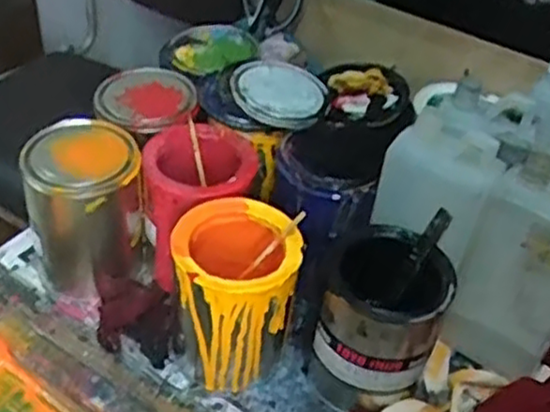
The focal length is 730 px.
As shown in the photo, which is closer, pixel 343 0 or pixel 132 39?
pixel 343 0

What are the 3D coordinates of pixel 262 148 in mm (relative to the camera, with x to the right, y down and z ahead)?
(-12, -58, 728)

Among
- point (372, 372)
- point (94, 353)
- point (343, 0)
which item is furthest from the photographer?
point (343, 0)

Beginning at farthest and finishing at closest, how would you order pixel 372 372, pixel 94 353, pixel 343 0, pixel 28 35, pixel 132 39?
pixel 28 35
pixel 132 39
pixel 343 0
pixel 94 353
pixel 372 372

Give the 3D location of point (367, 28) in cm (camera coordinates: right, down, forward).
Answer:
(11.1, -21.3, 87.2)

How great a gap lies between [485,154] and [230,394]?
0.308m

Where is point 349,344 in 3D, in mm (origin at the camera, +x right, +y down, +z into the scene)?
(60, 112, 592)

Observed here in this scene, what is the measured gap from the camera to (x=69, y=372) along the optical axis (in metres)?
0.607

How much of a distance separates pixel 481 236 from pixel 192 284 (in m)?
0.245

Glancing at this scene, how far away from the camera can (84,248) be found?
69.4cm

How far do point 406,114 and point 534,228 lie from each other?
205mm

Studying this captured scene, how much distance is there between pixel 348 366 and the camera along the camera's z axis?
614mm

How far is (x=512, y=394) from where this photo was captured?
0.646 meters

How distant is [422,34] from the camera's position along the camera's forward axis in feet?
2.727

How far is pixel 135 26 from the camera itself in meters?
1.196

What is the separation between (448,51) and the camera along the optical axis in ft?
2.693

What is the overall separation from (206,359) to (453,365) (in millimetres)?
245

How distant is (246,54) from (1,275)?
0.346 meters

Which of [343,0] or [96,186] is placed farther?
[343,0]

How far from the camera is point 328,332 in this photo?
60.8cm

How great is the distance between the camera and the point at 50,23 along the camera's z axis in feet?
4.390

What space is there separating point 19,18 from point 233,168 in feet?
3.104

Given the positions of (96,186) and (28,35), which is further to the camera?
(28,35)
